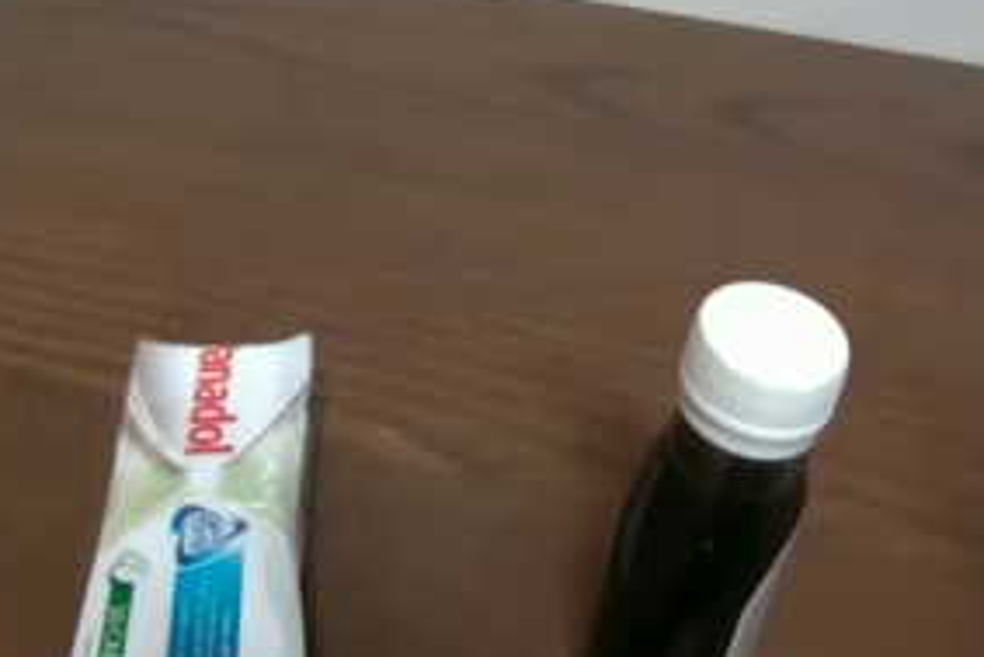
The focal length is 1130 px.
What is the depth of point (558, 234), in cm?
43.8
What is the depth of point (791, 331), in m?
0.217
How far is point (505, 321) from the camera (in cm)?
38.9
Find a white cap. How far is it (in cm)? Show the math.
Location: (766, 345)
Endpoints: (735, 454), (790, 289)
Size in the image = √((790 - 735)² + (454 - 289)²) = 174 px
Real size ≈ 3.5 cm
Distance = focal length × real size / size in the image = 1130 × 3.5 / 174 = 22.7 cm
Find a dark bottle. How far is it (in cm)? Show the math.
Location: (714, 509)
Endpoints: (631, 496), (786, 548)
Size in the image = √((786 - 631)² + (548 - 496)²) = 163 px
Real size ≈ 3.2 cm
Distance = focal length × real size / size in the image = 1130 × 3.2 / 163 = 22.2 cm
